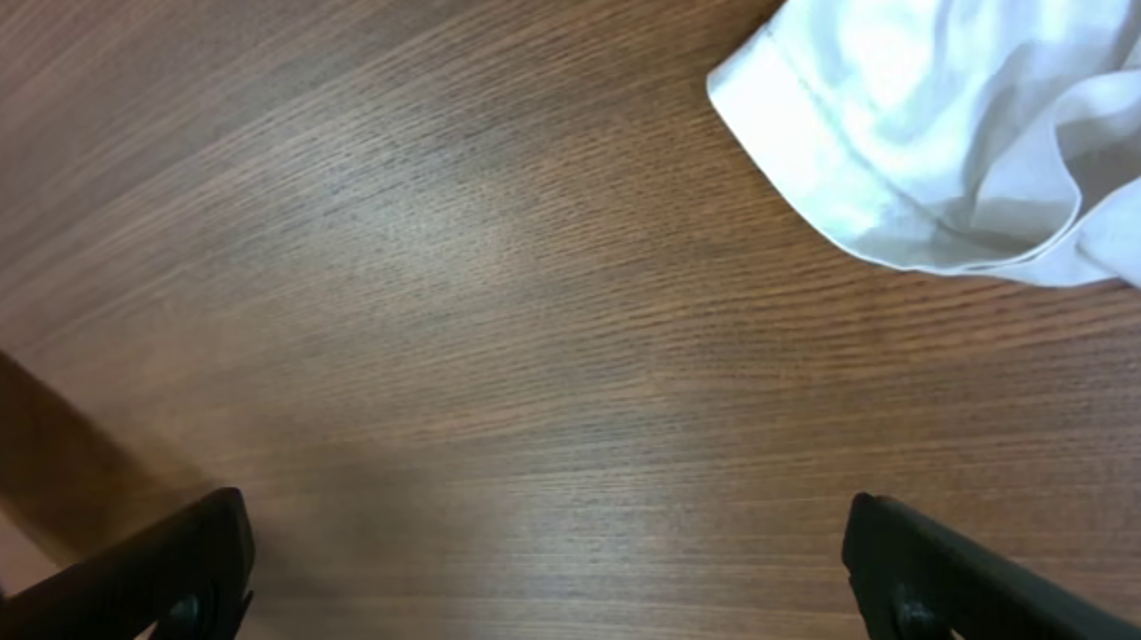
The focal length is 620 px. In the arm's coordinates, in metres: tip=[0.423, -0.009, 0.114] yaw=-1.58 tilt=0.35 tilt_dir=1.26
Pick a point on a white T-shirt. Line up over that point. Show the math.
White T-shirt: pixel (947, 94)
Where the gripper would land: (688, 288)
Error right in the image ≈ 0.063 m
Error up in the image ≈ 0.062 m
Image right, in the arm's axes = (cos(yaw), sin(yaw)) = (cos(-1.58), sin(-1.58)) = (-0.009, -1.000)
Image up, in the arm's axes = (-sin(yaw), cos(yaw)) = (1.000, -0.009)
Move = error right × image right + error up × image up = 0.063 × (-0.009, -1.000) + 0.062 × (1.000, -0.009) = (0.061, -0.064) m
Goal = tip + move = (0.423, -0.009) + (0.061, -0.064) = (0.484, -0.073) m
Length of the move = √(0.061² + (-0.064)²) = 0.088 m
Lined up before the move (within 0.02 m)? 0.088 ≥ 0.02, so no
